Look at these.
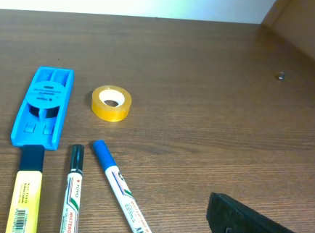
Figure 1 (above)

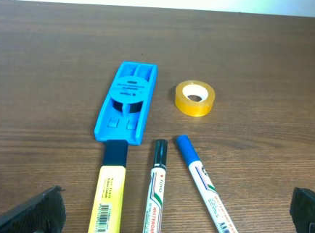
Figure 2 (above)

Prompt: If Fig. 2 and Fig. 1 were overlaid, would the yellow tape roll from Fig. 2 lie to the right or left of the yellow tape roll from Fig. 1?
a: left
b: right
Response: b

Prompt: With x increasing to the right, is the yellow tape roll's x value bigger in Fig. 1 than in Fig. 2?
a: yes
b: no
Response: b

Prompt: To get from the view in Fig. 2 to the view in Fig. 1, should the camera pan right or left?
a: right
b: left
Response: a

